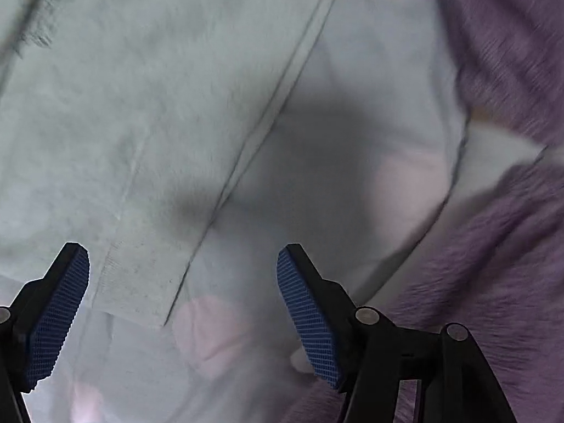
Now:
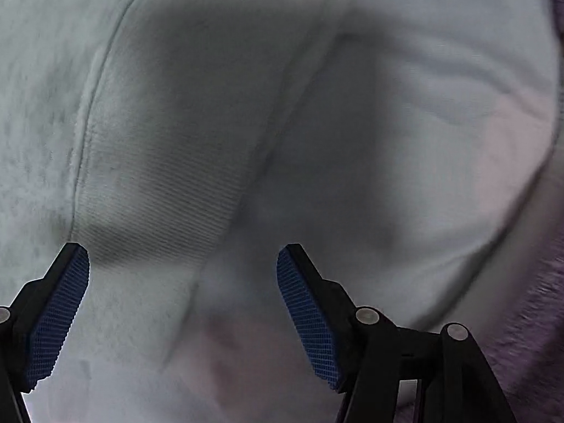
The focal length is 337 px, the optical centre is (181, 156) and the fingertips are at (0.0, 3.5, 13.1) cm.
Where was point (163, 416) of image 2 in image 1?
[159, 380]
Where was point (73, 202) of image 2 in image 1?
[123, 207]
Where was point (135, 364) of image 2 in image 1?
[145, 323]
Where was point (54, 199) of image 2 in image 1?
[112, 205]
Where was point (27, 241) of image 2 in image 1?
[92, 228]
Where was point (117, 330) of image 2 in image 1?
[137, 290]
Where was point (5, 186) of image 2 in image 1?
[85, 195]
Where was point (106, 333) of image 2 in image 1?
[130, 291]
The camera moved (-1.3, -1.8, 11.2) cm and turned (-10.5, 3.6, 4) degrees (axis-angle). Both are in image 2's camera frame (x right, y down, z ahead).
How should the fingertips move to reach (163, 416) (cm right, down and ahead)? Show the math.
Same point in image 1: (159, 380)
Lens distortion: too large to triangulate
Depth by eye ≈ 15.3 cm
Right of the camera ≈ -1.1 cm
Down from the camera ≈ 15.1 cm
Offset = (right, down, depth) - fingertips = (-1.1, 15.1, 15.3) - (0.0, 3.5, 13.1) = (-1.1, 11.6, 2.2) cm
Between the fingers? no
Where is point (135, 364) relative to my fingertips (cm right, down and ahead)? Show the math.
Same point in image 1: (145, 323)
Lens distortion: large, but it mostly cancels out here
Corrected for the turn = (145, 323) rotated by (10.5, -3.6, -4) degrees = (136, 255)
Disparity in y = 255 - 364 = -109 px
Pixels from centre = 255 - 156 = 99 px
Depth = (focal length × move down - pixels from centre × move ahead) / disparity = (337 × (-1.8) - 99 × 11.2) / (-109) = (-606.6 - 1108.8) / (-109) = -1715.4 / (-109) = 15.7 cm
Right of the camera ≈ -2.5 cm
Down from the camera ≈ 11.3 cm
Offset = (right, down, depth) - fingertips = (-2.5, 11.3, 15.7) - (0.0, 3.5, 13.1) = (-2.5, 7.8, 2.6) cm
Between the fingers? no
